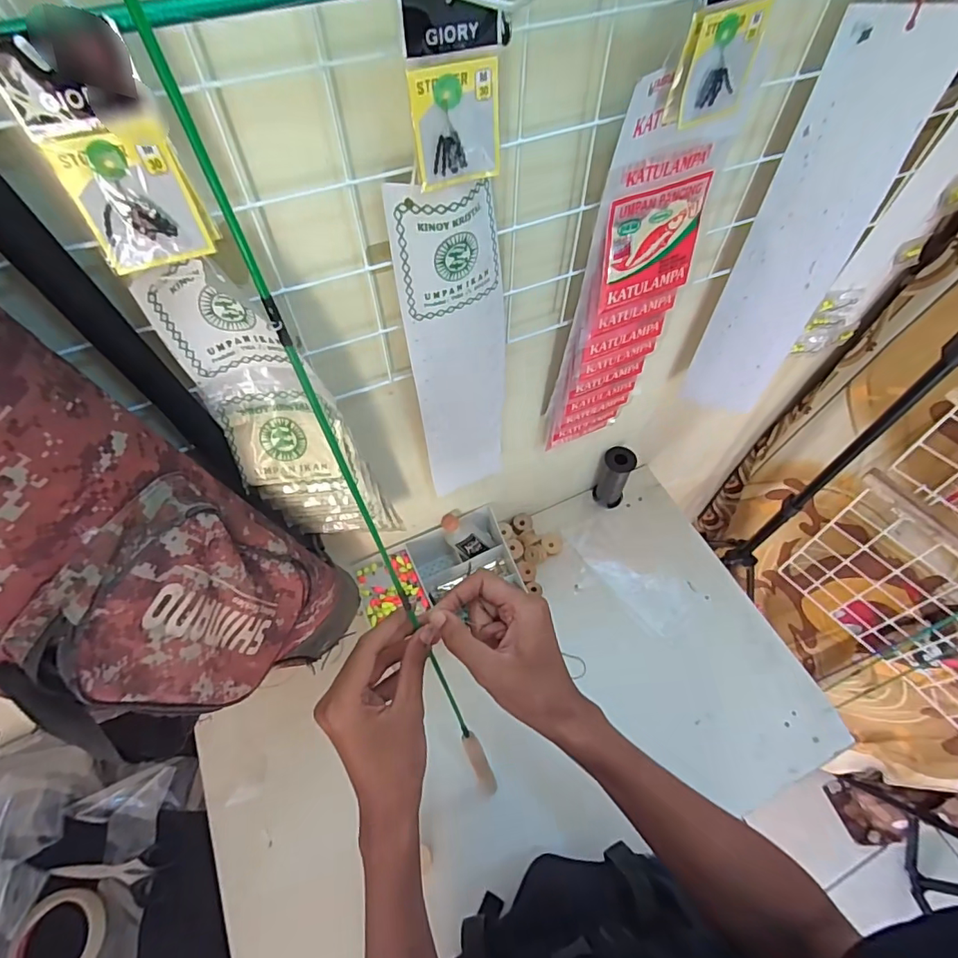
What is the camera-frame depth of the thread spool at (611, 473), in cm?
84.4
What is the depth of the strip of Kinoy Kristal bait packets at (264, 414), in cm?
42.9
